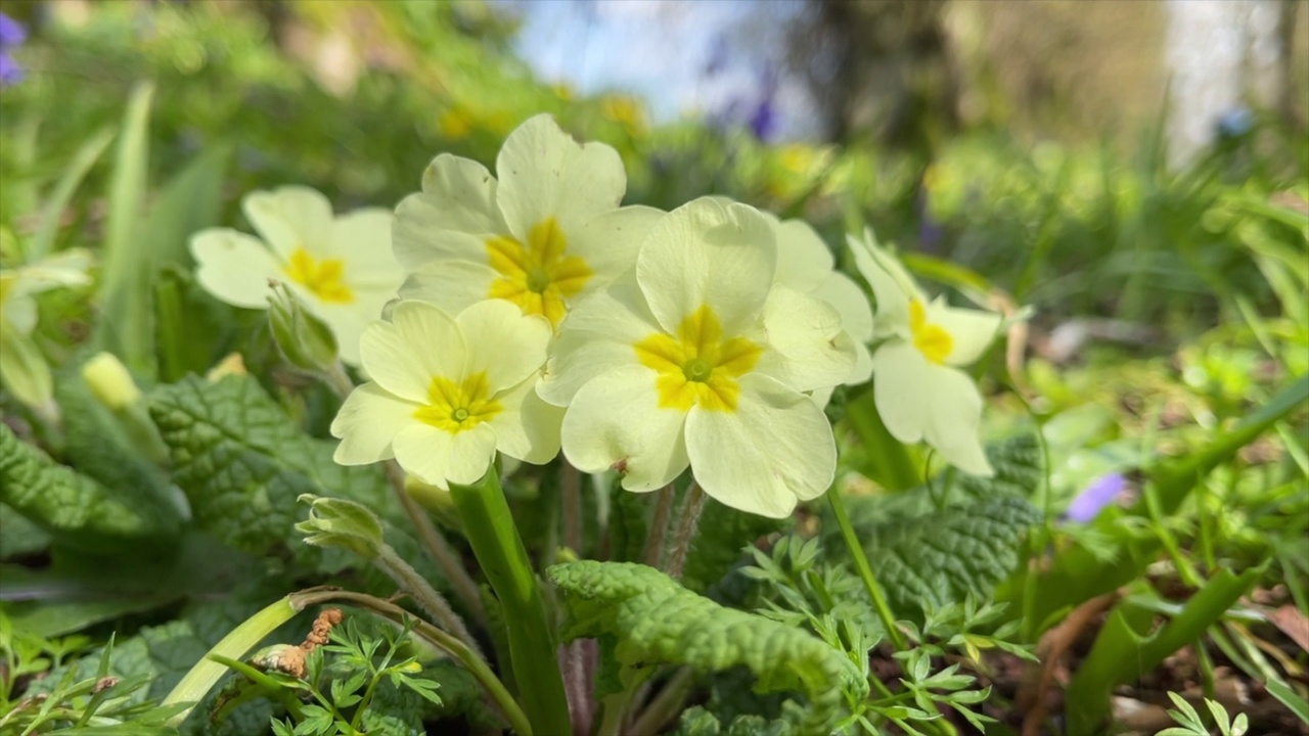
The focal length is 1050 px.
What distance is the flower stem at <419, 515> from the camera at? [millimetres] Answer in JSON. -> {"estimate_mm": 129}
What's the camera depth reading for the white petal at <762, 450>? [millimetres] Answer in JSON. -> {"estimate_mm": 106}
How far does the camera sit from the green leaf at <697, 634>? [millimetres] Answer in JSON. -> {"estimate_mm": 93}
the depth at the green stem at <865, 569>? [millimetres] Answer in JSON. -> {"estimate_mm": 124}
